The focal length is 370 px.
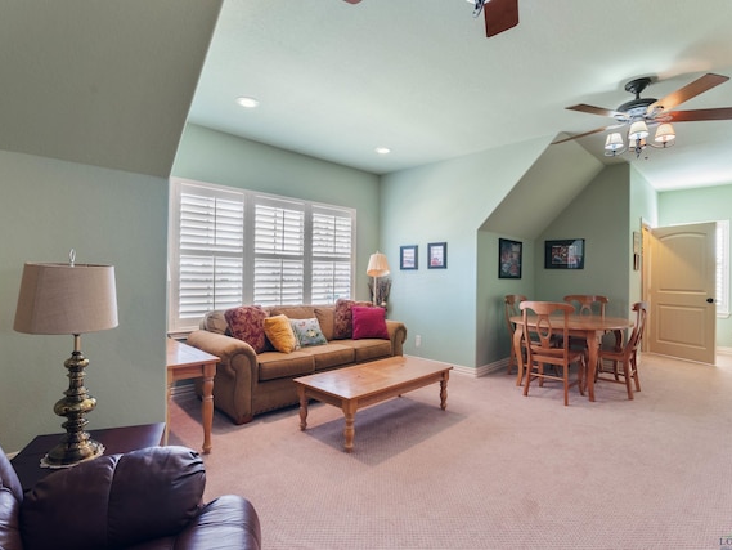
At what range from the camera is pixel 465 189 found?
4.57m

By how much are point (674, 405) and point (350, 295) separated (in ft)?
12.0

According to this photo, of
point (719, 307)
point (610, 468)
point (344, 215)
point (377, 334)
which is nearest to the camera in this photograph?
point (610, 468)

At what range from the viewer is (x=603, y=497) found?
6.65 ft

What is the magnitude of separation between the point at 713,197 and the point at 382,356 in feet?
20.1

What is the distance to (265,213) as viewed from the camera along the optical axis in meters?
4.21

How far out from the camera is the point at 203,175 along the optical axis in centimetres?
372

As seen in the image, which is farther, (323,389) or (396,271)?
(396,271)

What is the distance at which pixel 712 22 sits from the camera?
2.08 metres

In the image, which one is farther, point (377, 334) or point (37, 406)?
point (377, 334)

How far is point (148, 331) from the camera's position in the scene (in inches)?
79.1

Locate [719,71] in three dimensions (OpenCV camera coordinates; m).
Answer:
(2.50, -1.43, 2.62)

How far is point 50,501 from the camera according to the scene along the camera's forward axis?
1.08 meters

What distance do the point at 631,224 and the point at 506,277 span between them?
5.73 ft

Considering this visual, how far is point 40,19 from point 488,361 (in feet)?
15.6

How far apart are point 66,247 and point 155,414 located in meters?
0.97

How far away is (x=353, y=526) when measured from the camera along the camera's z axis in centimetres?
180

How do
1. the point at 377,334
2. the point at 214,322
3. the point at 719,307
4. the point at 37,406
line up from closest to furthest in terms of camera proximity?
1. the point at 37,406
2. the point at 214,322
3. the point at 377,334
4. the point at 719,307

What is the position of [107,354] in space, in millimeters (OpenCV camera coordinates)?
(-1318, 406, 1897)

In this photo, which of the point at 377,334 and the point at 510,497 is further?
the point at 377,334

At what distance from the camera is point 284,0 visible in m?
1.97

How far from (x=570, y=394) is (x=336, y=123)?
142 inches

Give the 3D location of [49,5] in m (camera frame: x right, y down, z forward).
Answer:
(-1.10, -0.94, 1.30)
